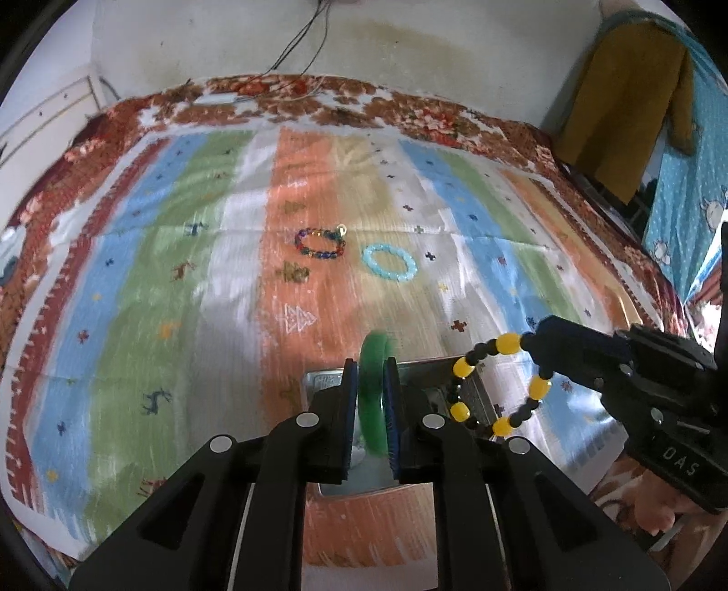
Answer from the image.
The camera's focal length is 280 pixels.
<question>Work out how far the point at <362, 102> is from the camera's viewpoint. Use centimeters.</question>
<answer>75.1</answer>
<question>The point at <443, 363> and the point at <425, 306>: which is further from the camera?</question>
<answer>point at <425, 306></answer>
<question>depth of the point at <229, 165>
Use centimeters.</question>
<answer>43.5</answer>
